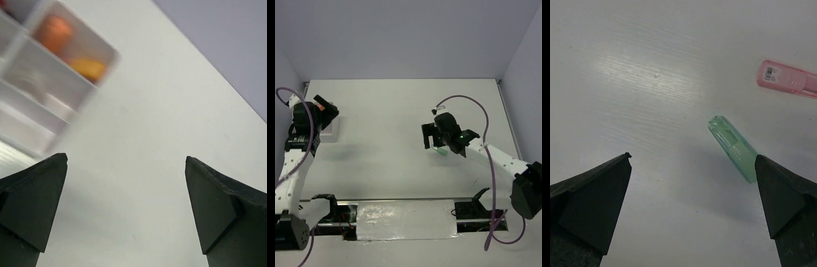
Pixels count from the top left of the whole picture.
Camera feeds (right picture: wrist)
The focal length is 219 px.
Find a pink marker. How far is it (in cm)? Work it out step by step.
Location: (798, 80)
Endpoints: (795, 94), (801, 69)
Size in the image = √((801 − 795)² + (94 − 69)²) = 26 px
Real size ≈ 2.6 cm
Distance from the camera = focal length × real size ÷ size in the image = 219 × 2.6 ÷ 26 = 21.9 cm
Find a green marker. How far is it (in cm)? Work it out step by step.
Location: (734, 149)
Endpoints: (727, 154), (746, 140)
Size in the image = √((746 − 727)² + (154 − 140)²) = 24 px
Real size ≈ 2.6 cm
Distance from the camera = focal length × real size ÷ size in the image = 219 × 2.6 ÷ 24 = 23.7 cm
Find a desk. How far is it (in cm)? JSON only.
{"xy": [601, 67], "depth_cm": 25.5}
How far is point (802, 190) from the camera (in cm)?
8.4
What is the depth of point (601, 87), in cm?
25.7
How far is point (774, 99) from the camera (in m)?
0.239
